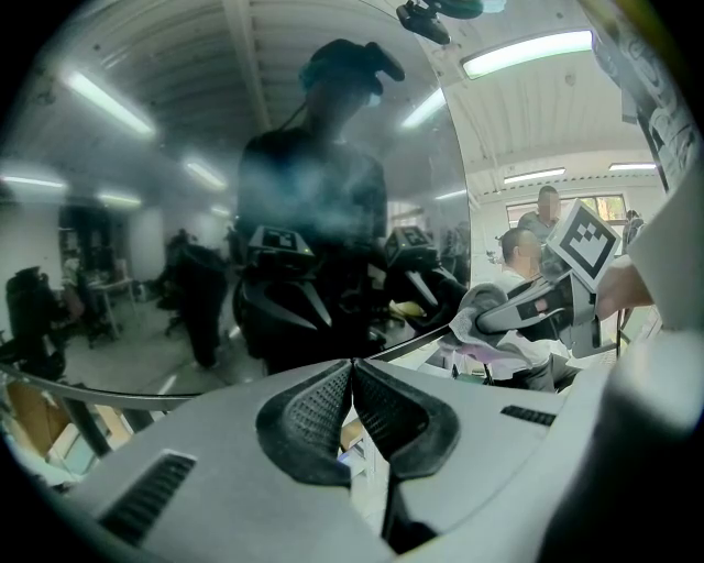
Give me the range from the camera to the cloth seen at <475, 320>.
17.4 centimetres
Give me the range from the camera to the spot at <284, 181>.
11.9 centimetres
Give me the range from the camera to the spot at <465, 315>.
17.8 centimetres
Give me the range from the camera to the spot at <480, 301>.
18.3 centimetres
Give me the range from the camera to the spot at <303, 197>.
12.6 centimetres
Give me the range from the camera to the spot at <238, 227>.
10.7 centimetres
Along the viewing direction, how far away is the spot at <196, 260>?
9.6 centimetres
